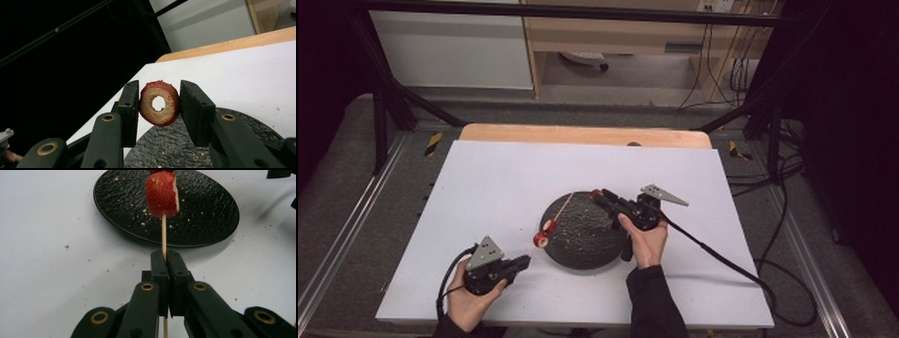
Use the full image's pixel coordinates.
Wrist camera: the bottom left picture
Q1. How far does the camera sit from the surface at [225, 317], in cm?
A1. Maybe 5.2 cm.

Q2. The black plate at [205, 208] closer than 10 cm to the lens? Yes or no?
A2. No

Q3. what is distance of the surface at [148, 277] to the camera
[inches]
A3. I'd estimate 3.4 in.

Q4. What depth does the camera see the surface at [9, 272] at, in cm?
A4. 14.3 cm or so.

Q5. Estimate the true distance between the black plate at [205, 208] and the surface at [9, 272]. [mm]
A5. 250 mm or so.

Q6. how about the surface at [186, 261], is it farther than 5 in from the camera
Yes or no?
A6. Yes

